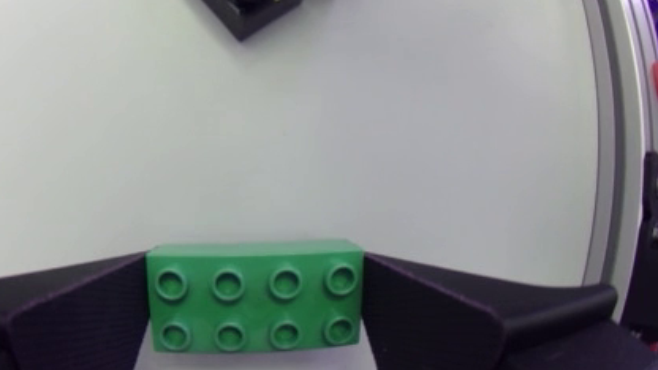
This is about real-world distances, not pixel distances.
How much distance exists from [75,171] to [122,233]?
0.029 metres

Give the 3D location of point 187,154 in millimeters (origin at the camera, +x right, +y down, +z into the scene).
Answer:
(-49, -11, 118)

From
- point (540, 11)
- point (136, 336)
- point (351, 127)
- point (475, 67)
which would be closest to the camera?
point (136, 336)

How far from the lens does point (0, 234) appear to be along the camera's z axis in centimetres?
9.4

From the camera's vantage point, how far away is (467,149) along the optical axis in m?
0.153

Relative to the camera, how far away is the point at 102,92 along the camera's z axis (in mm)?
108

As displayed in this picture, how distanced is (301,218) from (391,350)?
0.058 meters

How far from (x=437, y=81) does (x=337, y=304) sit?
0.331ft

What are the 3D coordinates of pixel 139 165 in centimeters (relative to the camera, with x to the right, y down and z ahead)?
(-6.5, -0.7, 11.3)

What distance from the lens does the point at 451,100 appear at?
0.151m

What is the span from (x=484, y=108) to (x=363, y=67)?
6.5 cm

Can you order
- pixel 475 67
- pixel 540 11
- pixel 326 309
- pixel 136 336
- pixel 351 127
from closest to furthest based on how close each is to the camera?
1. pixel 136 336
2. pixel 326 309
3. pixel 351 127
4. pixel 475 67
5. pixel 540 11

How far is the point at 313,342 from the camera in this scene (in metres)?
0.112

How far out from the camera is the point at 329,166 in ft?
0.439

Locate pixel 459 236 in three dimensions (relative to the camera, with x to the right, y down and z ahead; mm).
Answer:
(59, 23, 152)

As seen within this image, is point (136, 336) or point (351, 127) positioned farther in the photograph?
point (351, 127)

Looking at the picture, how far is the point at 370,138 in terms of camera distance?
0.456 ft

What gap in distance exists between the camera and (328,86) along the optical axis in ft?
0.440

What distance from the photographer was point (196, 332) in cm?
10.3

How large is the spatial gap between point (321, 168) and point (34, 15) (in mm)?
136

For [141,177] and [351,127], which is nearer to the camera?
[141,177]

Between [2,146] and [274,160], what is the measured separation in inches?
4.29
